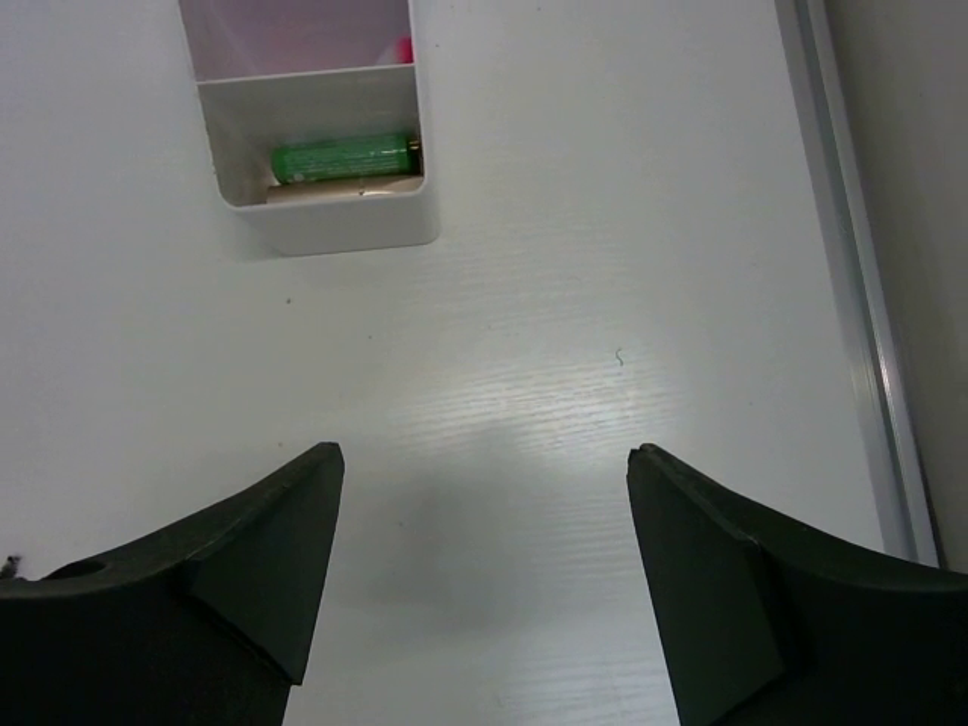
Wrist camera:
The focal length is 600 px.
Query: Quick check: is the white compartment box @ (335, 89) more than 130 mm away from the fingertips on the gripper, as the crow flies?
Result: Yes
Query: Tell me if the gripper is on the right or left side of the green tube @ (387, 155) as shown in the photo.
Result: right
